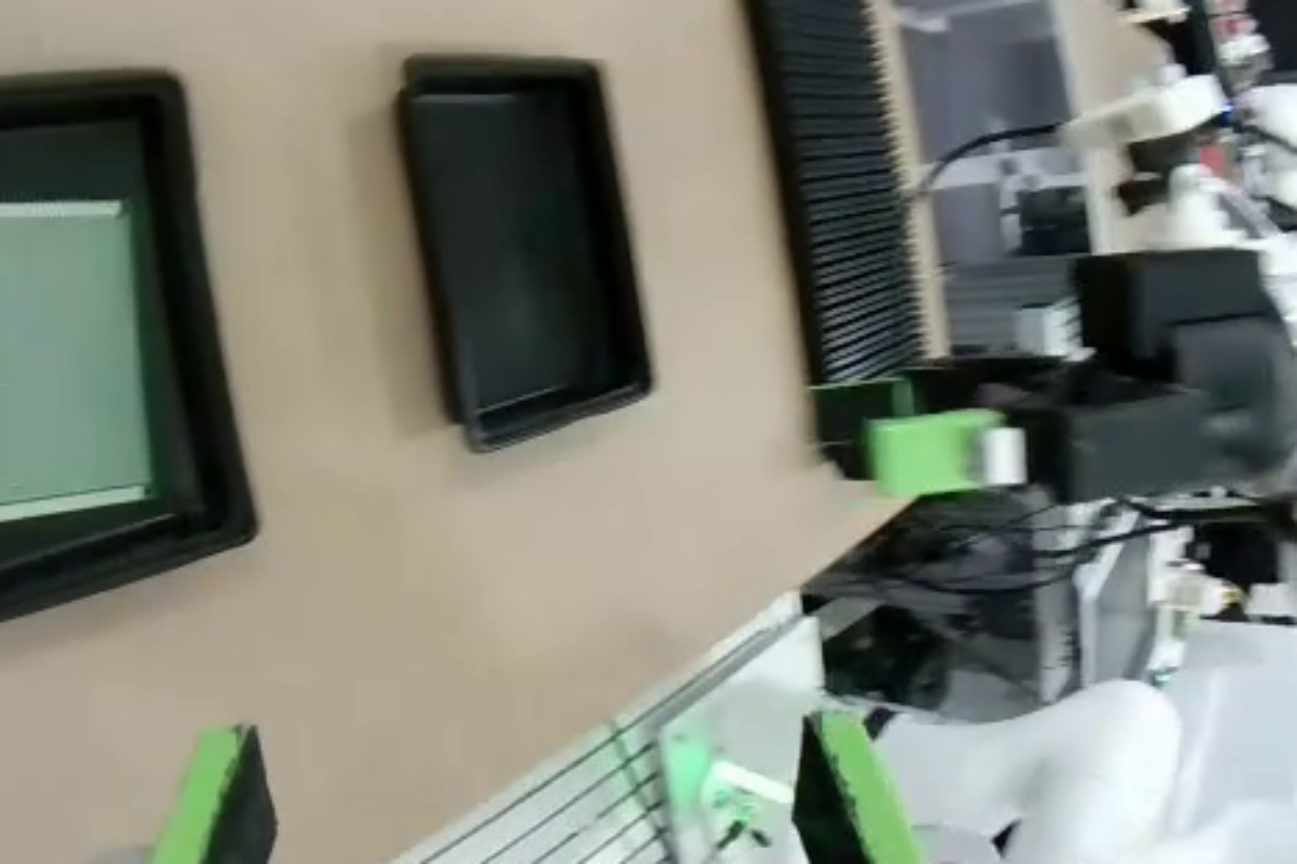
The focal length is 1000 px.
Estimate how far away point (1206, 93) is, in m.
0.28
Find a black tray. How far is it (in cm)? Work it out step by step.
Location: (506, 134)
Edges: (494, 60), (555, 425)
Size in pixels = √((555 - 494)² + (425 - 60)²) = 370 px
Real size ≈ 18.7 cm
Depth = focal length · real size / size in pixels = 1000 · 18.7 / 370 = 50.5 cm
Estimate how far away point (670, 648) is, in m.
0.62
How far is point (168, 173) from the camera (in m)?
0.36
